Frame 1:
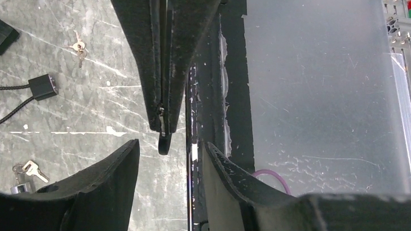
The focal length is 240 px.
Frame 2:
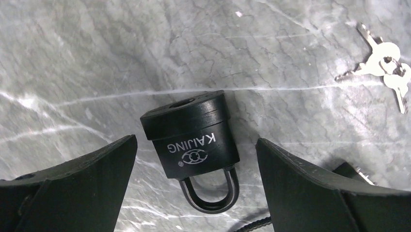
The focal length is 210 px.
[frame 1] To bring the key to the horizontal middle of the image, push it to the right.
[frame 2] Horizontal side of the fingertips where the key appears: right
